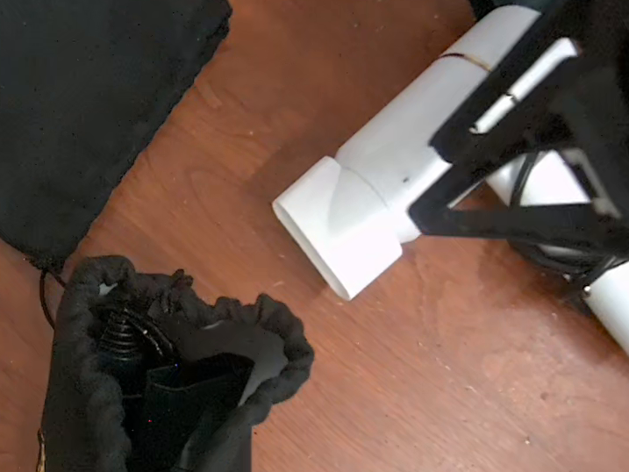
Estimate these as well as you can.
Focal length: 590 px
sensor-to-spot at (320, 235) distance = 35.6 cm
more distant of the spot at (581, 15) / the spot at (295, 8) = The spot at (295, 8)
the spot at (282, 43) range from camera = 42.4 cm
measured depth of the spot at (200, 205) = 38.9 cm
camera depth of the spot at (535, 459) = 39.6 cm
